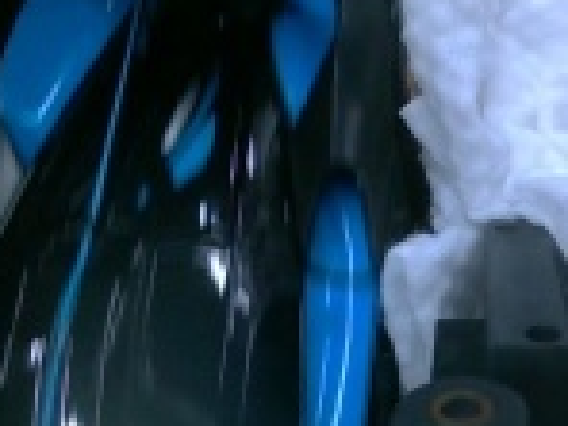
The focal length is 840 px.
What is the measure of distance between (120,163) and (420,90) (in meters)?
0.039

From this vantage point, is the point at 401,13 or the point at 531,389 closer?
the point at 531,389

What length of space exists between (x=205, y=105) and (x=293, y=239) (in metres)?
0.022

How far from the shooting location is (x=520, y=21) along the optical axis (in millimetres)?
98

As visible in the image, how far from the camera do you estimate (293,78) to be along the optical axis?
0.364 ft

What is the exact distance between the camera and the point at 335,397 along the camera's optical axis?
0.095m

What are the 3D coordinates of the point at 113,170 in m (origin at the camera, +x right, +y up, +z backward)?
(-0.020, 0.005, -0.110)

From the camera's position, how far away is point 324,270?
10.1cm

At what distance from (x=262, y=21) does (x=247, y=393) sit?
0.050m

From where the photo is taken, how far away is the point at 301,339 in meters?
0.100

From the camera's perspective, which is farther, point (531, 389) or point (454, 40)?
point (454, 40)

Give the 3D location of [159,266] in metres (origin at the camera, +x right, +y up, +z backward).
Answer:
(-0.013, -0.006, -0.102)

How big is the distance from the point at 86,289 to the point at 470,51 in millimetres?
51

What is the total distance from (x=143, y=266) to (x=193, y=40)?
0.034 m

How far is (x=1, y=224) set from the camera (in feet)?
0.392

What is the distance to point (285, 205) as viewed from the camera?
0.343 ft

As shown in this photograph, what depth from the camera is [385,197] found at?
0.092 m

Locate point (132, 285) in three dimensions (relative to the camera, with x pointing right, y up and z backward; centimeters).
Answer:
(-1.6, -0.8, -10.1)

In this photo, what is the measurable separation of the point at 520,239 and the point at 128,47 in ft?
0.215

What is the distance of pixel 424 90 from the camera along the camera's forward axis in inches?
3.77
